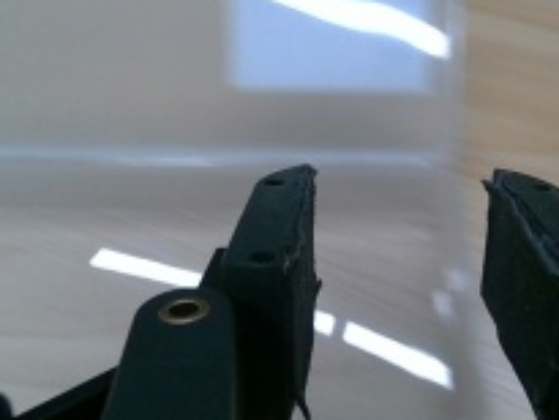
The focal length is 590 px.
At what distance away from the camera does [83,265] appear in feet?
0.584

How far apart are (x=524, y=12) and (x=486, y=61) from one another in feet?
0.118

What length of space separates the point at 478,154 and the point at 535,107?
0.106ft

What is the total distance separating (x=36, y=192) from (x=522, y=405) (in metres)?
0.153

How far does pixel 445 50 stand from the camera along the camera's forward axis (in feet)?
0.717

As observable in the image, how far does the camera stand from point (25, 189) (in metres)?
0.192

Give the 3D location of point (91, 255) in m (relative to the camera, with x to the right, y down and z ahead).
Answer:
(-0.053, 0.013, 0.180)

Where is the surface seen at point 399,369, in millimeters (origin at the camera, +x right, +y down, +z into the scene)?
(32, 42, 155)

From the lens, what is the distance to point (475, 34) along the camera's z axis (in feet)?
0.742

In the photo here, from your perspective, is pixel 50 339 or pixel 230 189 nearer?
pixel 50 339

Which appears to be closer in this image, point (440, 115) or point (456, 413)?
point (456, 413)

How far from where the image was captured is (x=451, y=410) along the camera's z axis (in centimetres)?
14.8

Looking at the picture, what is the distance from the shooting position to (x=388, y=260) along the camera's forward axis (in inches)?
6.82

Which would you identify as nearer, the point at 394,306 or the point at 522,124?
the point at 394,306

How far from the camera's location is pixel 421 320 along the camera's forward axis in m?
0.162

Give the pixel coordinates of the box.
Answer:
[53, 145]

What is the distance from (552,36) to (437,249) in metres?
0.113

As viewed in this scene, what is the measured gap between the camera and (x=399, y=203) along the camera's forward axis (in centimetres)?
18.4
